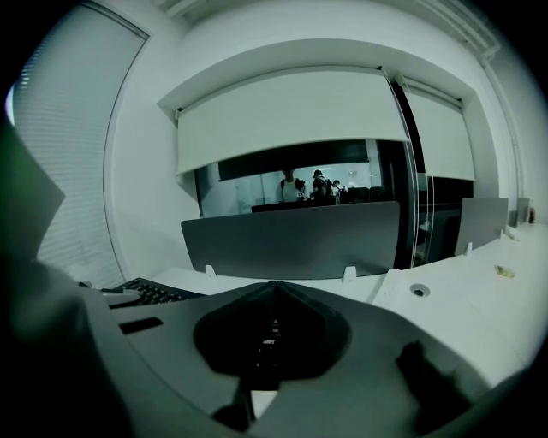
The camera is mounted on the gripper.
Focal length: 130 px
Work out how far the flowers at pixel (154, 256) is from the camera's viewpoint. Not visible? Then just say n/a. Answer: n/a
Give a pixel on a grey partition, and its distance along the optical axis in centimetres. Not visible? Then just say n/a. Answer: (291, 236), 38.9 cm
